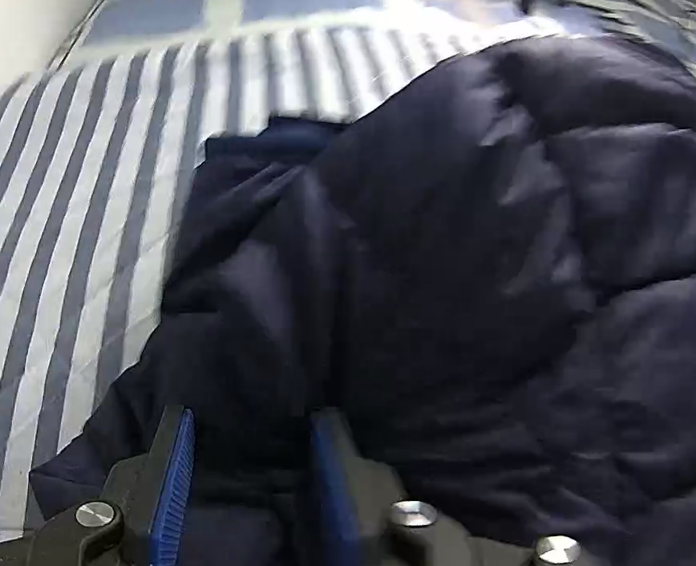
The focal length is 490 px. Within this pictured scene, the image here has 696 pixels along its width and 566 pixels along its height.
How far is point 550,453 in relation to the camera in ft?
0.350

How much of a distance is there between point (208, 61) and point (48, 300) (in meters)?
0.193

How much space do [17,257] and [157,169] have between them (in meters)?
0.081

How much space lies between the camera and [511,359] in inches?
4.52

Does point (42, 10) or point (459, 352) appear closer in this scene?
point (459, 352)

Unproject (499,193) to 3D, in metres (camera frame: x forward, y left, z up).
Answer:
(0.122, -0.039, 0.022)

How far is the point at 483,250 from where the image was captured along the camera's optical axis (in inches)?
4.73

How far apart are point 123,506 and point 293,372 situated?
5.6cm

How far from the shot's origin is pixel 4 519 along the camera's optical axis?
122 mm

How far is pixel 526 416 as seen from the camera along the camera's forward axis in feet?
0.365

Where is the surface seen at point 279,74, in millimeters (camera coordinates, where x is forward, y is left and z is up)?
(279, 37, 126)

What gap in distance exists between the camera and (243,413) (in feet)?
0.391

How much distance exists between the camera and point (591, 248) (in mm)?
119

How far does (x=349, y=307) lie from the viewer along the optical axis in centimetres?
12.6

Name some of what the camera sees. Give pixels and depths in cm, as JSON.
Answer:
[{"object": "dark navy padded jacket", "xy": [524, 311], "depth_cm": 11.5}]

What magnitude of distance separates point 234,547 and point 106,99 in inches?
10.44

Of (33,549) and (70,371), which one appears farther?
(70,371)

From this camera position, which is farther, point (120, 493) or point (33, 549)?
point (120, 493)
